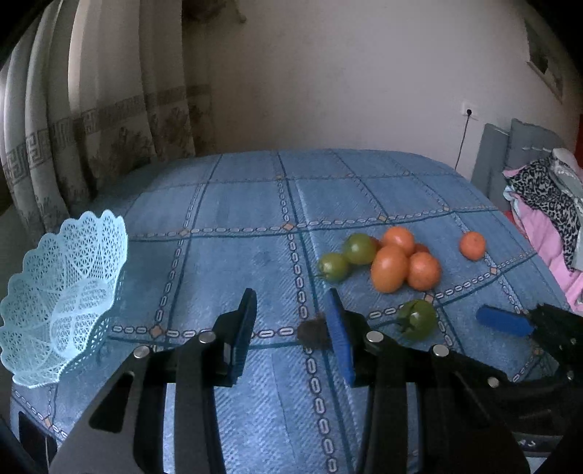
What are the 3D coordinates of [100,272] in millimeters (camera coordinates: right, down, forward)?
(-218, 38, 188)

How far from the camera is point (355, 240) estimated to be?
0.193 m

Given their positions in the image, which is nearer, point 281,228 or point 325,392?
point 325,392

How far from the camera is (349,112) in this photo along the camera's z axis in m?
0.991

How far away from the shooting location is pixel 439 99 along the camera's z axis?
89.6 cm

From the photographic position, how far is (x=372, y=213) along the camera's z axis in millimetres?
289

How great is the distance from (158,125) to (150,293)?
586 mm

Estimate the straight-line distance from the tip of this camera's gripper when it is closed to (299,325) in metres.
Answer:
0.054

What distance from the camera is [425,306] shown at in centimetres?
15.0

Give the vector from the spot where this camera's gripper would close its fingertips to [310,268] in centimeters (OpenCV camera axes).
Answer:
(2.2, -0.6, 8.9)

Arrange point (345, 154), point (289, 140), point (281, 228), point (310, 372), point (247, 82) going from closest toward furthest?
1. point (310, 372)
2. point (281, 228)
3. point (345, 154)
4. point (247, 82)
5. point (289, 140)

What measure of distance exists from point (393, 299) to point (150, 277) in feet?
0.791

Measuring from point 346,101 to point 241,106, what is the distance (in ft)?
1.727

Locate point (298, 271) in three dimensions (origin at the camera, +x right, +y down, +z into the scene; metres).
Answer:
(0.009, 0.030, 0.217)

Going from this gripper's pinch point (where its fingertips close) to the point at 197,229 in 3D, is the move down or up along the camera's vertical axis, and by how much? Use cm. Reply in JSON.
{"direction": "up", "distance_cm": 4.7}

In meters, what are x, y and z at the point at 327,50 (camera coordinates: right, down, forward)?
(0.184, -0.908, 0.782)

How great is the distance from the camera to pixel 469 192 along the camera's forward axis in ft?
1.132

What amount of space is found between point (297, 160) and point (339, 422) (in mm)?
423

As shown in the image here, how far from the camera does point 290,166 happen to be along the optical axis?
406mm

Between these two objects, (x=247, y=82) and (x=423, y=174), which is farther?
(x=247, y=82)

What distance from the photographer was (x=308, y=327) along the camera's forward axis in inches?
6.62

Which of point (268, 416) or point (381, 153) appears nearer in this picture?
point (268, 416)

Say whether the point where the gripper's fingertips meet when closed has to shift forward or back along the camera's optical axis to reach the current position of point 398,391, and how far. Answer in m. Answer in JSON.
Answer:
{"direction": "back", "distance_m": 0.083}

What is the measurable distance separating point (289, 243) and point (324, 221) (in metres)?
0.057

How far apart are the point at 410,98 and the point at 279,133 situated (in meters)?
0.765

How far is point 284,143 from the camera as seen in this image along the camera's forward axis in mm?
1087

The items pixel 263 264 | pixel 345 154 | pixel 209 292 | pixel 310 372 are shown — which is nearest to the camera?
pixel 310 372
